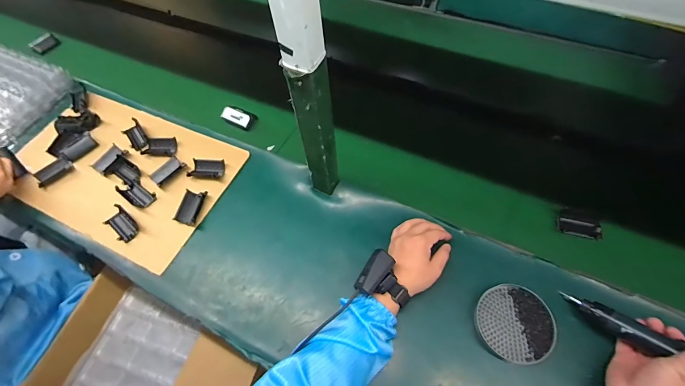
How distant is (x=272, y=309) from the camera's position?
0.562m

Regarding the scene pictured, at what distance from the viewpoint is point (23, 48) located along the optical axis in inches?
38.54

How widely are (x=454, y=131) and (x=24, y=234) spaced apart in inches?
43.98

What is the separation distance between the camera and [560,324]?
21.05 inches

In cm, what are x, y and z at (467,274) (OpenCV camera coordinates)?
(21.8, 14.1, 57.3)

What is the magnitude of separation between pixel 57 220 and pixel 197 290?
0.338 m

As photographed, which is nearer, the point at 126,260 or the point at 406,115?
the point at 126,260

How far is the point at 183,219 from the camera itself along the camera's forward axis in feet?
2.086

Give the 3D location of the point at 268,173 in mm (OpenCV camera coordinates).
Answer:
(-152, -41, 672)

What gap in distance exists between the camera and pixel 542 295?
557 mm

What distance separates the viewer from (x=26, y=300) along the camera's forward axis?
74.5 centimetres

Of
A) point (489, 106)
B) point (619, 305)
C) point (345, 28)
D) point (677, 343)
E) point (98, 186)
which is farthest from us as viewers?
point (345, 28)

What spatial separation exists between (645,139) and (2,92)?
1.547 metres

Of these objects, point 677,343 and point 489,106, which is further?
point 489,106

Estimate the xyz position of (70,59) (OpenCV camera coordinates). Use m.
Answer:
(-0.775, -0.379, 0.938)

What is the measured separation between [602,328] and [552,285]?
83mm

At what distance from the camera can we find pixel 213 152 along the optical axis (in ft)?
2.326

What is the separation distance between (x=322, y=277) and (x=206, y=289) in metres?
0.209

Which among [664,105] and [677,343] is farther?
[664,105]

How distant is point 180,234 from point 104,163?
0.269m

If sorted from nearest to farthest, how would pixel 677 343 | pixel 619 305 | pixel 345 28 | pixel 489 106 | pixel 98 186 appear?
1. pixel 677 343
2. pixel 619 305
3. pixel 98 186
4. pixel 489 106
5. pixel 345 28

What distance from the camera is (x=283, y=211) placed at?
25.19 inches

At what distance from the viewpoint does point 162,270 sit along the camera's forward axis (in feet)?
1.962
